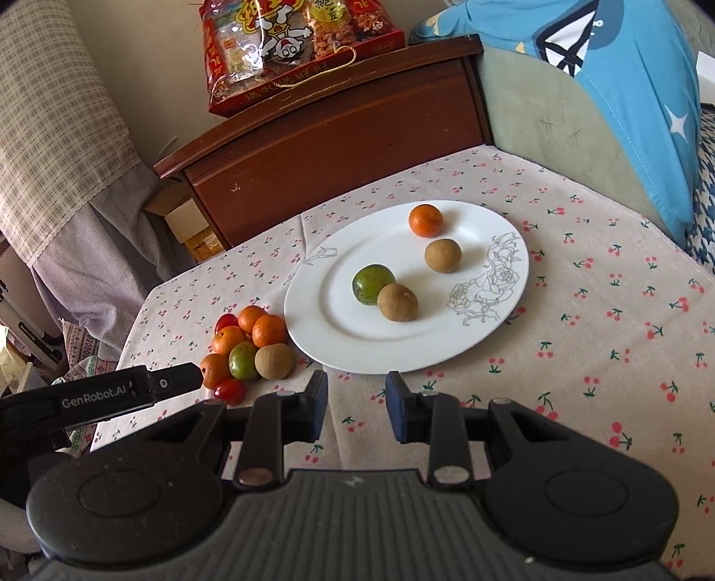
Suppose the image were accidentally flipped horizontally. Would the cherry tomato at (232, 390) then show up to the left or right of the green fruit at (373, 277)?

right

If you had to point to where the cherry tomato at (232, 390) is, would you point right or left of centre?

left

